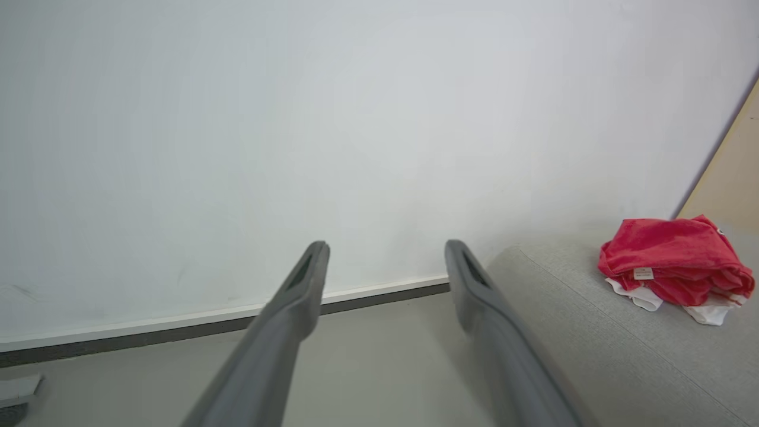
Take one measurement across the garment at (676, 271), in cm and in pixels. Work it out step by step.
True span ≈ 13.0 cm
Opposite edges: (673, 220), (678, 304)
Span in the image = √((678 − 673)² + (304 − 220)²) = 84 px
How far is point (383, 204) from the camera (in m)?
0.686
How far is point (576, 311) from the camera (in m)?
0.472
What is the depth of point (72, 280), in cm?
49.9
